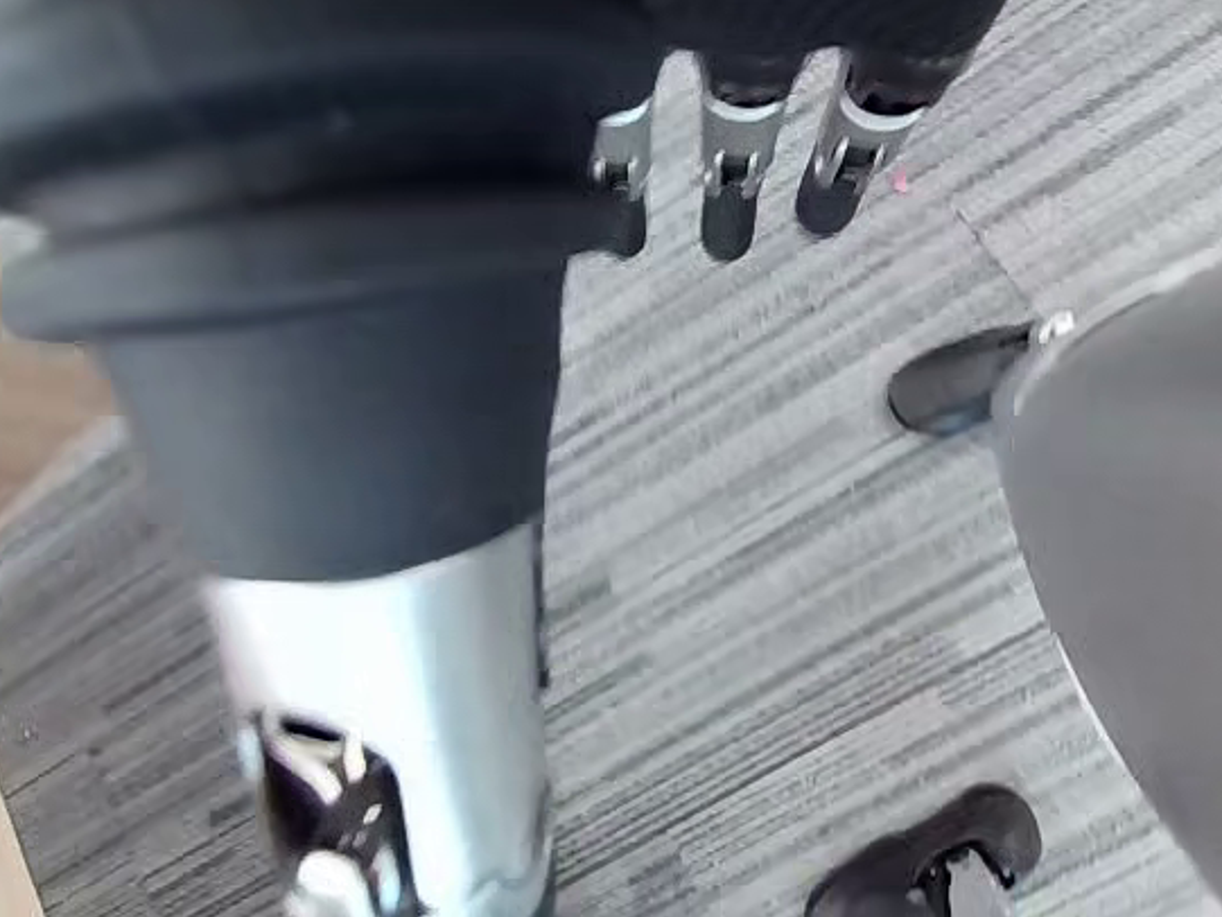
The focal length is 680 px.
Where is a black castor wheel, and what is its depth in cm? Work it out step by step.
Position in the image: (940, 391)
Endpoints: (953, 344), (981, 423)
Span in the image = √((981 − 953)² + (423 − 344)²) = 84 px
True span ≈ 6.6 cm
Distance from the camera = focal length × true span / span in the image = 680 × 6.6 / 84 = 53.4 cm
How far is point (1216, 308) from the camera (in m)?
0.168
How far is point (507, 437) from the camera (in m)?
0.061
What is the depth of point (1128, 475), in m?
0.176
